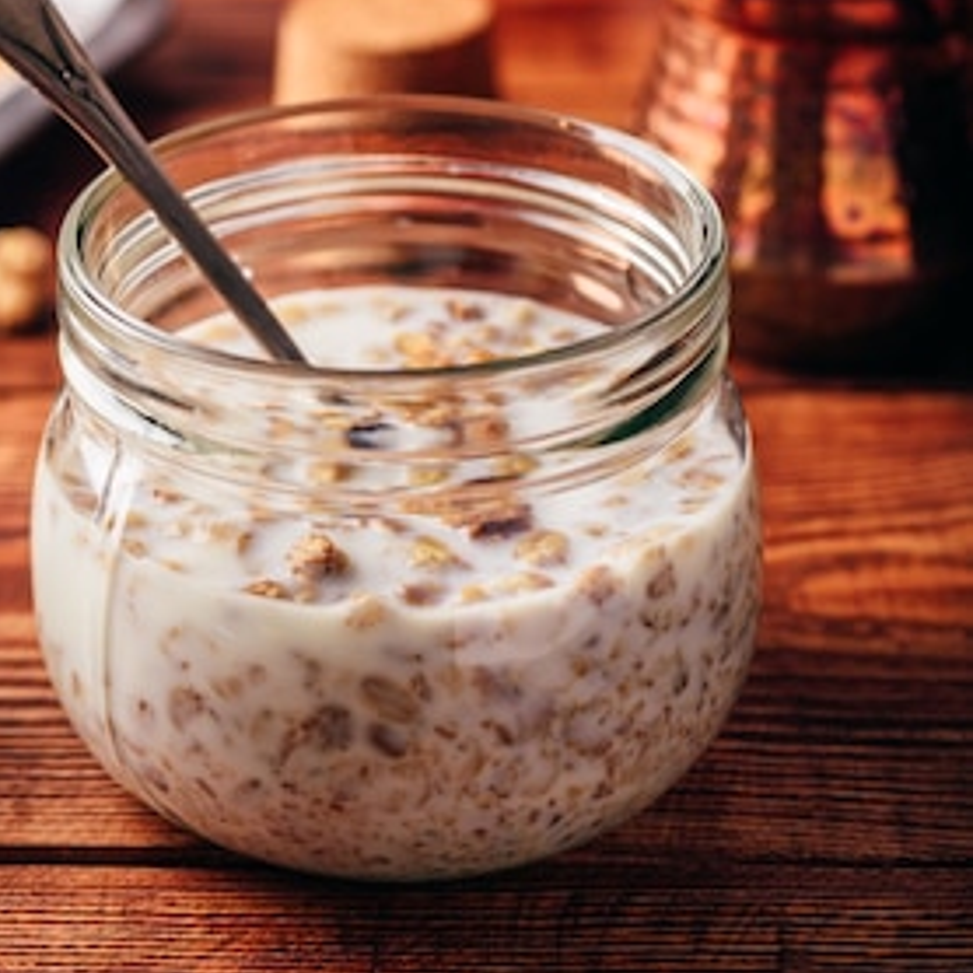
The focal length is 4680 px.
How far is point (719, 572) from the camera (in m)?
0.619
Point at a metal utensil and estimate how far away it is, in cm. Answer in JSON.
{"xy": [47, 57], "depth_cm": 64.9}
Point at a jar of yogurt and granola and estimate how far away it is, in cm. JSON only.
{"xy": [397, 491], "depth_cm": 60.9}
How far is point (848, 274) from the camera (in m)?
0.729
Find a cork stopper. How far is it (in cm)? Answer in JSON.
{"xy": [386, 36], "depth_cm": 78.1}
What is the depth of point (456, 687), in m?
0.603
